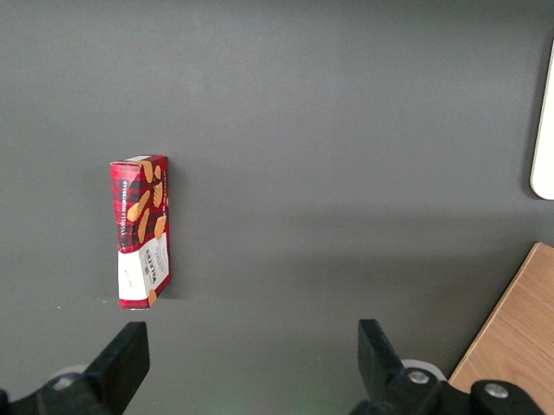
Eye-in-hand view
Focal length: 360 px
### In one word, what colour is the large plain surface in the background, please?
Grey

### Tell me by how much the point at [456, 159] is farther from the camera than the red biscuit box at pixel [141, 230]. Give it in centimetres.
7.1 centimeters

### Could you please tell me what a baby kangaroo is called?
A joey

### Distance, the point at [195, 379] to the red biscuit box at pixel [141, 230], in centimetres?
31.5 centimeters

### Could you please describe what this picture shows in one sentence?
A red and white box with pictures of oval golden-brown pieces sits on a plain surface, with dark gripper fingers at the bottom edge, part of a wooden item at the lower right and part of a white item at the upper right.

